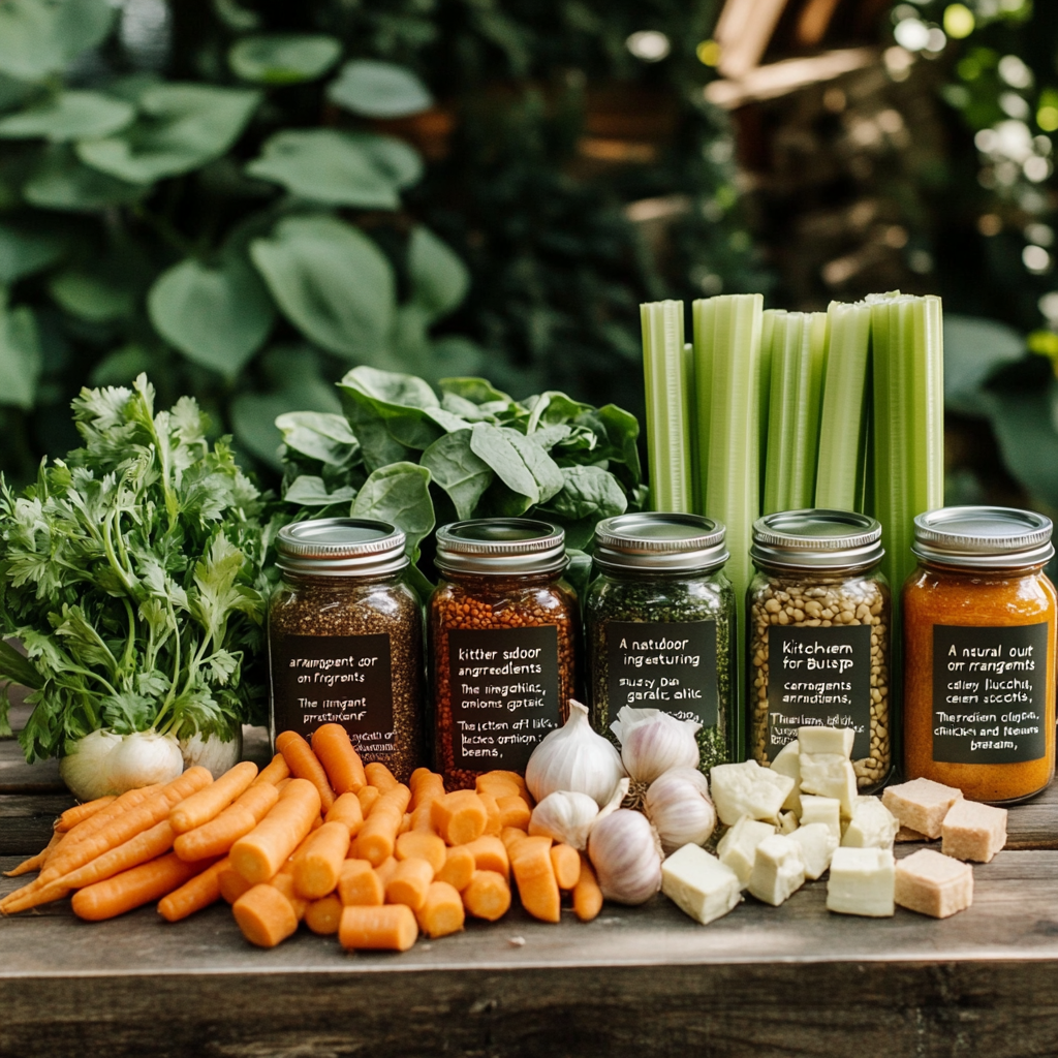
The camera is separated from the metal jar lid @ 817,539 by 86.5 cm.
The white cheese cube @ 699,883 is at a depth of 79.4 cm.
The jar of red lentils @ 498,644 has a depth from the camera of 87.9 cm.
